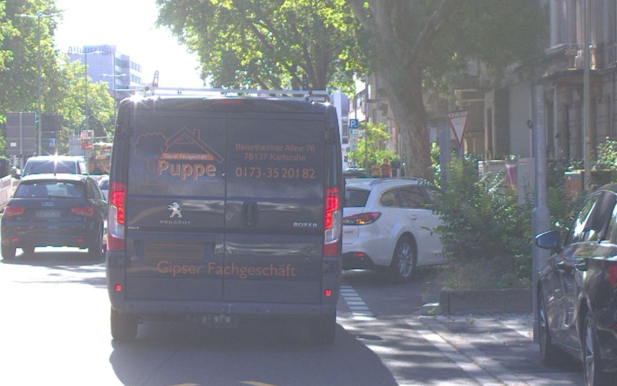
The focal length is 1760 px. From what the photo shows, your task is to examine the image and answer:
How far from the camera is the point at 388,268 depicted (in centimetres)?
2441

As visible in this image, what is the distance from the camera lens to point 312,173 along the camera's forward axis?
14702mm

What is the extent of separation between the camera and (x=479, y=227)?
830 inches

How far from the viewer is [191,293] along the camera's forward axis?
14644 mm

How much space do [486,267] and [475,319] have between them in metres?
1.52

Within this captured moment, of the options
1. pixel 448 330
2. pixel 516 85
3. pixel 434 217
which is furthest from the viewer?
pixel 516 85

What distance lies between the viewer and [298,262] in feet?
48.0

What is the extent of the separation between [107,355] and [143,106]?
6.83 ft

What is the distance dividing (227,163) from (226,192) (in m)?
0.24

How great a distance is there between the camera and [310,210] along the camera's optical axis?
577 inches

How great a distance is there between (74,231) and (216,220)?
14171 mm

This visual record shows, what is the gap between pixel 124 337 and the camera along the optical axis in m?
15.3

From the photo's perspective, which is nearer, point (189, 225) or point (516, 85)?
point (189, 225)

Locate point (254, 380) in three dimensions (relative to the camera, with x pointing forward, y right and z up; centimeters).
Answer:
(1303, -40, -137)

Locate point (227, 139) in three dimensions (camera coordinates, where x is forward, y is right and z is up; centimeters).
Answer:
(1464, -67, 44)

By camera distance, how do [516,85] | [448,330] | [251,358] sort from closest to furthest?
[251,358] < [448,330] < [516,85]

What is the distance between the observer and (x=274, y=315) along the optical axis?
14.5 m

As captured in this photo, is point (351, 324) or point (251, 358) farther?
point (351, 324)

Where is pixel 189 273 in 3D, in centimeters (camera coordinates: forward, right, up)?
(1464, -98, -66)

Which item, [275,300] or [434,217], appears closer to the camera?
[275,300]

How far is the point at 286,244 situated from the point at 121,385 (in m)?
2.54

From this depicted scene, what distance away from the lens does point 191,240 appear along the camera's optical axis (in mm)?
14609

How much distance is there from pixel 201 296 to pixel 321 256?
3.46ft
